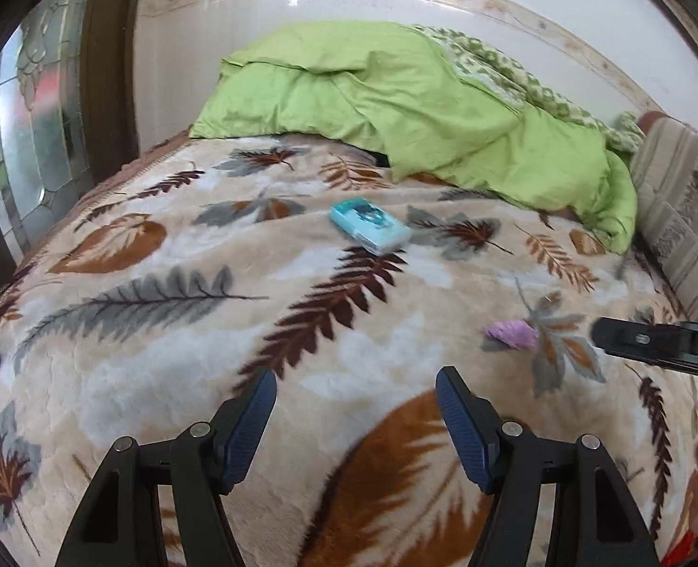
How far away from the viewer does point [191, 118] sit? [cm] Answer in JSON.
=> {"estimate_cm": 77.2}
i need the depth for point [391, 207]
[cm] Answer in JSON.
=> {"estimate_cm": 36.0}
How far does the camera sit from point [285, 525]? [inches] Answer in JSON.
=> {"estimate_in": 4.0}
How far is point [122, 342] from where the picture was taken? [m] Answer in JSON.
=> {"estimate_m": 0.162}
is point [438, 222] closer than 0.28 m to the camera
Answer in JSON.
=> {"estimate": false}
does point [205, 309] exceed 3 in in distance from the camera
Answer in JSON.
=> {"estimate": true}
